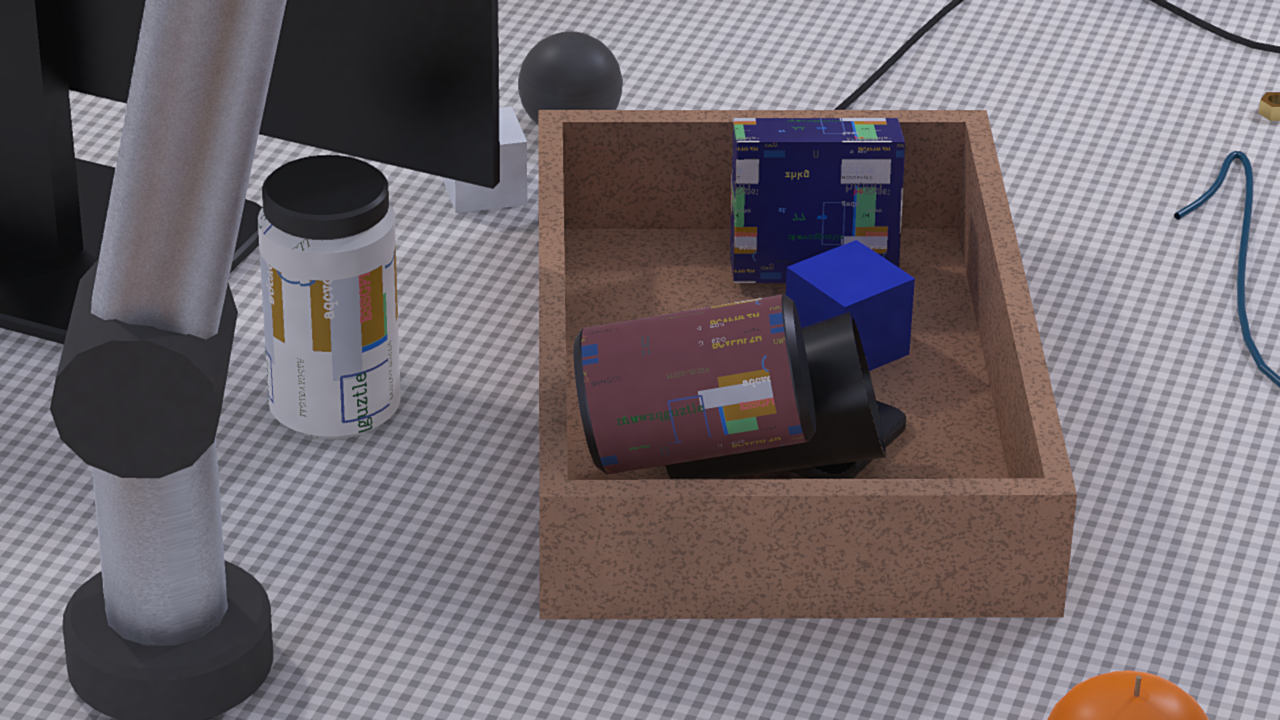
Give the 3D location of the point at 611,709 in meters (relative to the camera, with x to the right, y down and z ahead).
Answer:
(-0.014, 0.167, 1.561)

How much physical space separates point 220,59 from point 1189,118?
856 millimetres

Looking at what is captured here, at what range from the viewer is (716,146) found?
189.4cm

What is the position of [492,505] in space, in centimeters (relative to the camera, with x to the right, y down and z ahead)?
(-7.6, 7.5, 169.7)

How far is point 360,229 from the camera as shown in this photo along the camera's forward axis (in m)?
1.68

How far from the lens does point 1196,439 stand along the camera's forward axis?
5.763ft

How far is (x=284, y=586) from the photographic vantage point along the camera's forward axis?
163.7 centimetres

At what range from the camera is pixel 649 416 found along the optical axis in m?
1.60

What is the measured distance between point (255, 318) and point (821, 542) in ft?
1.33

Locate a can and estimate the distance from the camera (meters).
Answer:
[694,384], 1.592 meters

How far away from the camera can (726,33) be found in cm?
213.5

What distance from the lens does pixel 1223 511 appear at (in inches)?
67.03

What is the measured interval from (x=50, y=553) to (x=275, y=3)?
0.41 m

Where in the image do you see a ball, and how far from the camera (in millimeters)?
(569,75), 1976 millimeters

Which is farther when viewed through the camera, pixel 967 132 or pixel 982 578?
pixel 967 132

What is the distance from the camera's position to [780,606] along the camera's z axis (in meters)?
1.62

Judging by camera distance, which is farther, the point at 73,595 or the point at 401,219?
the point at 401,219

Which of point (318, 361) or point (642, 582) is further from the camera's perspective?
point (318, 361)

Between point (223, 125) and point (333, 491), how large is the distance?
1.174 ft
